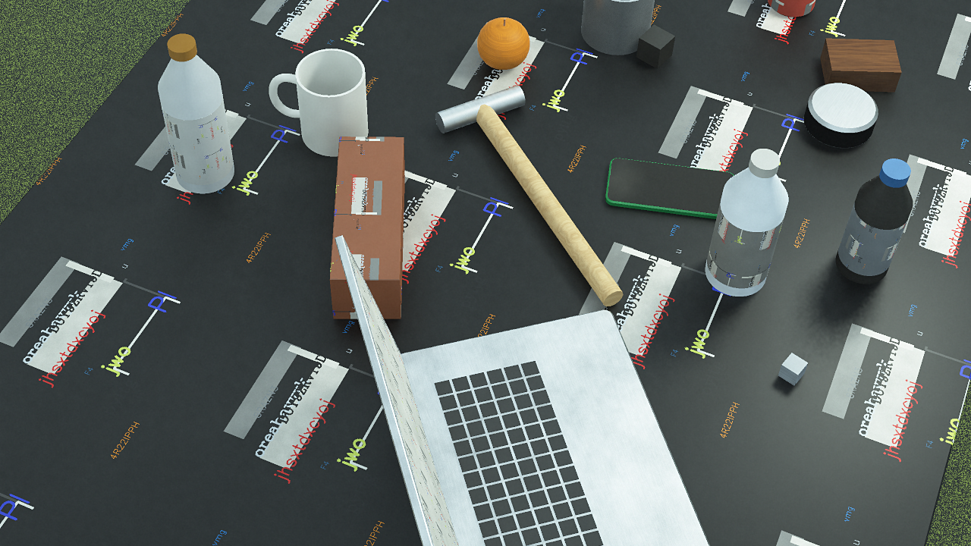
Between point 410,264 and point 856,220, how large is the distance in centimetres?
49.4

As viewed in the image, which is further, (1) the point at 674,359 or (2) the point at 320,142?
(2) the point at 320,142

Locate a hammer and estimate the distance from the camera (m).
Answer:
(531, 182), 1.685 m

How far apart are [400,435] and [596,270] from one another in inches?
17.44

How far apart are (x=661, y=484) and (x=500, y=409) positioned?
0.182 m

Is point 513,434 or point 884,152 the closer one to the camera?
point 513,434

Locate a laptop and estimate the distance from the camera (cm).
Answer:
(527,435), 148.5 cm

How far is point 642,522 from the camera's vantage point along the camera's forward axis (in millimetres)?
1427

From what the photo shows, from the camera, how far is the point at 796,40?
1.883 meters

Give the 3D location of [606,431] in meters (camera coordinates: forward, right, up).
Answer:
(1.491, 0.125, -0.164)

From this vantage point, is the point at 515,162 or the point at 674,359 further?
the point at 515,162

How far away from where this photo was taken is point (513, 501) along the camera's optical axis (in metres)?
1.436

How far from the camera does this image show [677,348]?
1573mm

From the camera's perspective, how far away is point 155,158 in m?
1.725

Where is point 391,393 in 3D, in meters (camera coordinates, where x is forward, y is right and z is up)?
(1.285, -0.083, -0.107)

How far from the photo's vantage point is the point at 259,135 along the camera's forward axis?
1753mm

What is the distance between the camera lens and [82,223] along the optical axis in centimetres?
166.0

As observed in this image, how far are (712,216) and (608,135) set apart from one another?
0.175m

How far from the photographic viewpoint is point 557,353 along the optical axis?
5.085 feet
